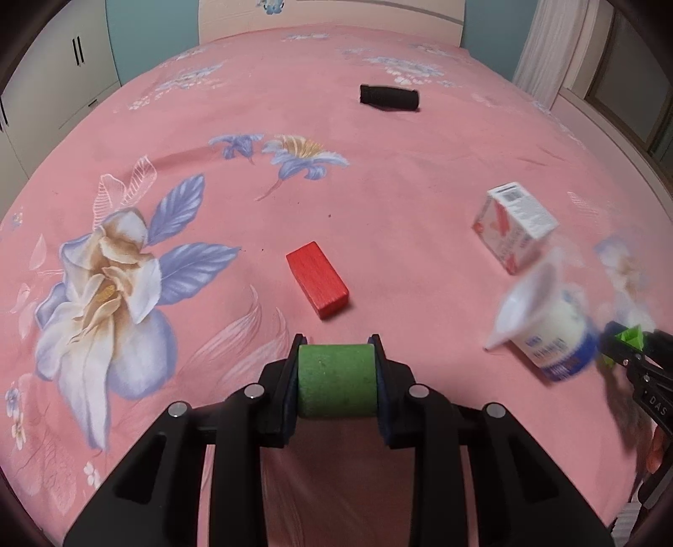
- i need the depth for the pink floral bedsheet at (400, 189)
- 7.9 inches.
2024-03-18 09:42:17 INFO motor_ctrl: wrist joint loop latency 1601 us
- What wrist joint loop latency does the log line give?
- 1601 us
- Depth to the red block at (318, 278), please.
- 5.5 inches.
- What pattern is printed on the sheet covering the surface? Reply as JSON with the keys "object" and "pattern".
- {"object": "sheet", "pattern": "floral"}
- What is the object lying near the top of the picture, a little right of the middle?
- a black cylinder-shaped roll
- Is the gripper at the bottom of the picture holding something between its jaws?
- Yes, it is.
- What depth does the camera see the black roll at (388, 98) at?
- 11.3 inches.
